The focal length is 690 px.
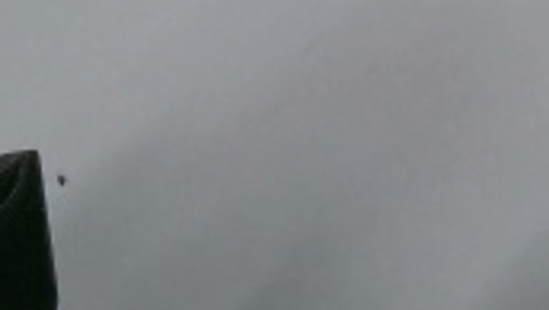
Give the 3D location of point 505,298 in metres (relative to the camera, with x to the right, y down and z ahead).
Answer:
(0.042, 0.026, 0.121)

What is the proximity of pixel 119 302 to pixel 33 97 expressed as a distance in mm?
49

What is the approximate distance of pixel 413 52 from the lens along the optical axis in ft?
0.474

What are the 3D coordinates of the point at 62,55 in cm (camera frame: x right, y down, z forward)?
(-4.5, -2.1, 15.3)

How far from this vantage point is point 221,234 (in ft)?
0.432

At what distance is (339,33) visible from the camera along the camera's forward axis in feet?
0.487

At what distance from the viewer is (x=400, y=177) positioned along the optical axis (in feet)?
0.436

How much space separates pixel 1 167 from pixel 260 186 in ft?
0.190

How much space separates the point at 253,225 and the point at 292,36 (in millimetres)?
43

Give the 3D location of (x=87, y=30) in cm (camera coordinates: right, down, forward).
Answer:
(-4.0, -2.7, 15.5)

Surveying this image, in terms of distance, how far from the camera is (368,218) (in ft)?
0.426

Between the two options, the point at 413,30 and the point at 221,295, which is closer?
the point at 221,295

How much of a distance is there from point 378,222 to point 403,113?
0.024 m

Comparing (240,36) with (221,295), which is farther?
(240,36)

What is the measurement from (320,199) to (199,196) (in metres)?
0.023

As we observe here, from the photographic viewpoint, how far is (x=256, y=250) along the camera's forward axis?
12.9 centimetres

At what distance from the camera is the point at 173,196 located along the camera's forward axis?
136mm

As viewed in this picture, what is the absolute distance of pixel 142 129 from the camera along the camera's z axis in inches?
5.64

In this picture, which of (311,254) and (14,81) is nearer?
(311,254)

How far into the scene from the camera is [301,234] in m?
0.130

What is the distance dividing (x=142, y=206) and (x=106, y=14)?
0.047 m
